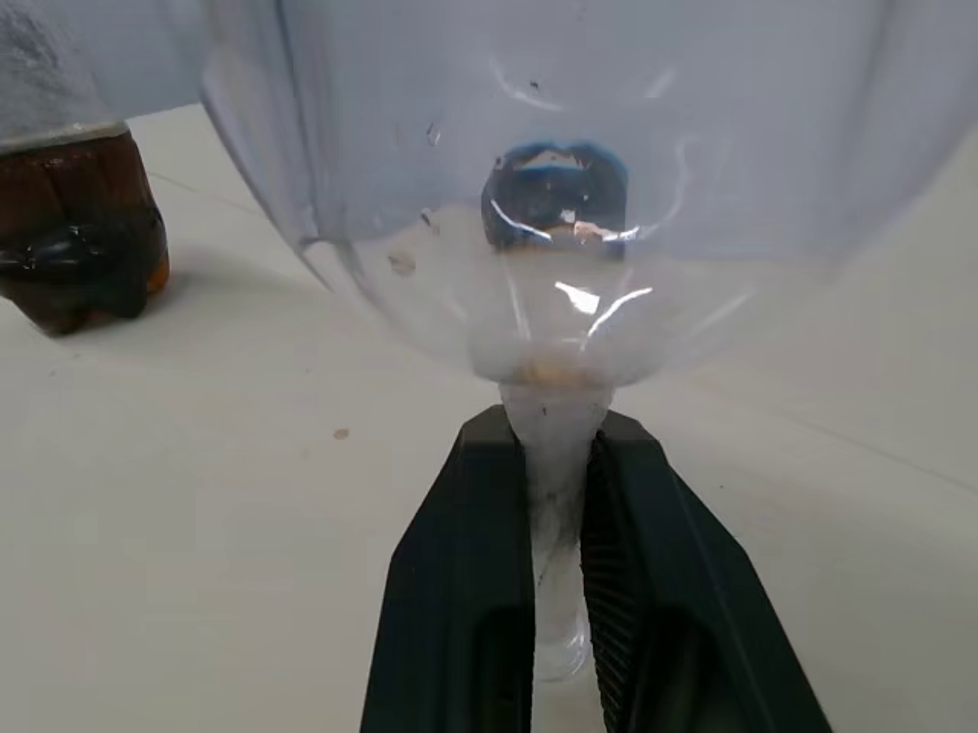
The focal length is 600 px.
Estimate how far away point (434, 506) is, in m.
0.069
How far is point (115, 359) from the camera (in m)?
0.229
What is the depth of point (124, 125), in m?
0.230
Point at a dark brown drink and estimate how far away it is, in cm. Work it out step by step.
Location: (83, 235)
Opposite edges: (59, 139), (93, 316)
Span in the image = sqrt((93 - 59)**2 + (316 - 139)**2) = 180 px
Actual span ~ 7.0 cm
Depth = focal length * actual span / span in the image = 600 * 7.0 / 180 = 23.3 cm
